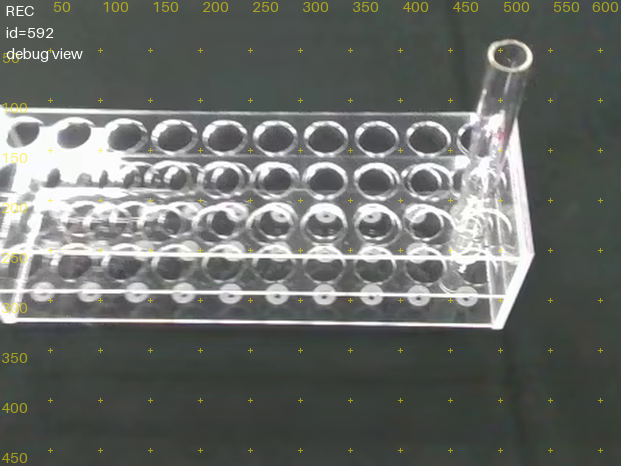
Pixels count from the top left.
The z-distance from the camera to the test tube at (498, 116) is 33.0 centimeters.
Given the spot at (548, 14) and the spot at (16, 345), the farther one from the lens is the spot at (548, 14).
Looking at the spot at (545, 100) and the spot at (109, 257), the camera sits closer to the spot at (109, 257).
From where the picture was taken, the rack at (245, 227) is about 38.3 centimeters away.
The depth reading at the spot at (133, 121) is 39.3 centimeters.
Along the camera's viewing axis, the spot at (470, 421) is 38.5 centimeters out.
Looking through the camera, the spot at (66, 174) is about 39.1 centimeters away.
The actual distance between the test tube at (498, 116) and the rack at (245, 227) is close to 12.5 centimeters.
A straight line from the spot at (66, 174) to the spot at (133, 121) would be 4.0 centimeters long.
